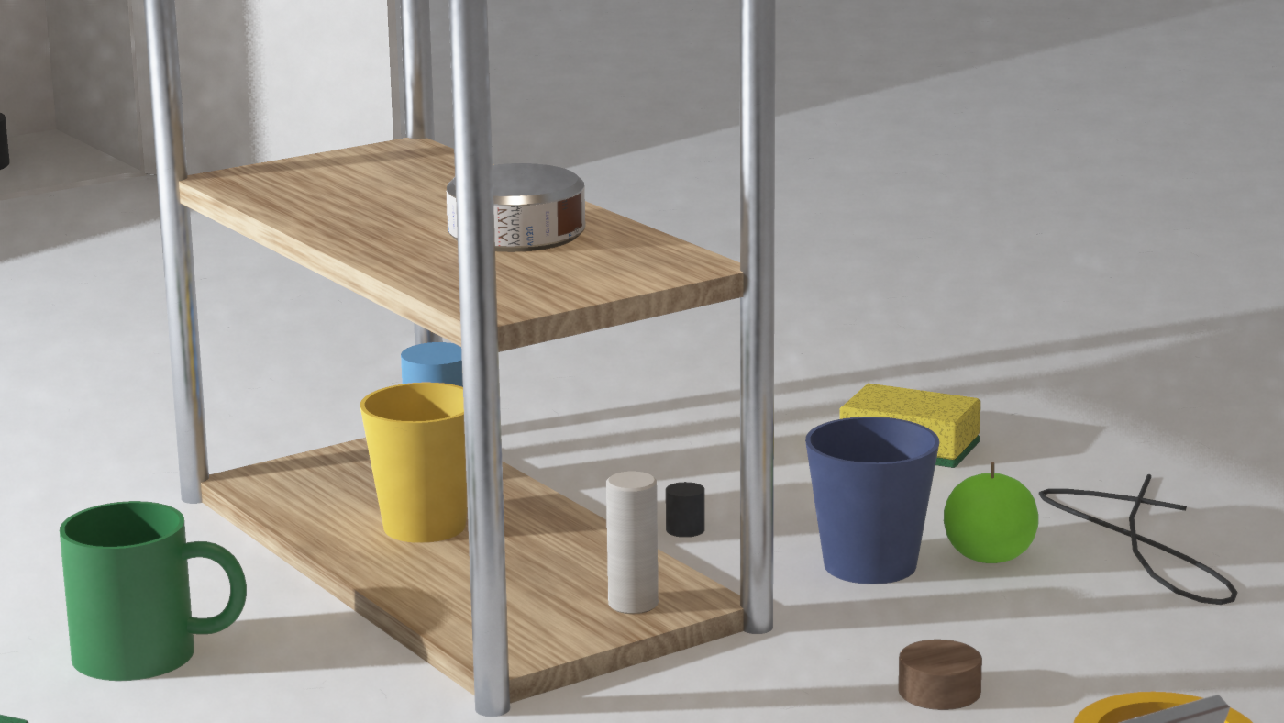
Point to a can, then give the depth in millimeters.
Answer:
(531, 206), 1584 millimeters

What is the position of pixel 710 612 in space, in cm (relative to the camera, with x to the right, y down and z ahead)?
(4.2, 15.4, 161.8)

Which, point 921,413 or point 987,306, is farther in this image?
point 987,306

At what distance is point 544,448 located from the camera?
1928 mm

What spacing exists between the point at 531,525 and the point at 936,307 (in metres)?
0.595

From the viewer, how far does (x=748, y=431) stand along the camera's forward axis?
62.24 inches

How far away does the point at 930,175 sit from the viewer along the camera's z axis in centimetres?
262.8

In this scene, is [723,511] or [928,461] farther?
[723,511]

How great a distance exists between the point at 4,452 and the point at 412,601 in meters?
0.446

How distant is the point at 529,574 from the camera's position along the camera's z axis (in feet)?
5.497

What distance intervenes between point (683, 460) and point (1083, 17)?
1.606 m

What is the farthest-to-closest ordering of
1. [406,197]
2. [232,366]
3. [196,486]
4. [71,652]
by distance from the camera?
[232,366] → [196,486] → [406,197] → [71,652]

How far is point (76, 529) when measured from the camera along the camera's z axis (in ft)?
5.235

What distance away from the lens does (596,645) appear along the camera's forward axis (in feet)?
5.170

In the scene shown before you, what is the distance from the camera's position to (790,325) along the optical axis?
2.189 meters

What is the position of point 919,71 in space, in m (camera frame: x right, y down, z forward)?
(0.322, -0.337, 3.063)

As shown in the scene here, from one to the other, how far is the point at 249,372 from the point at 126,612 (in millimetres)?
555

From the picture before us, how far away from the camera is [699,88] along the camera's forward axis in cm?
299.5
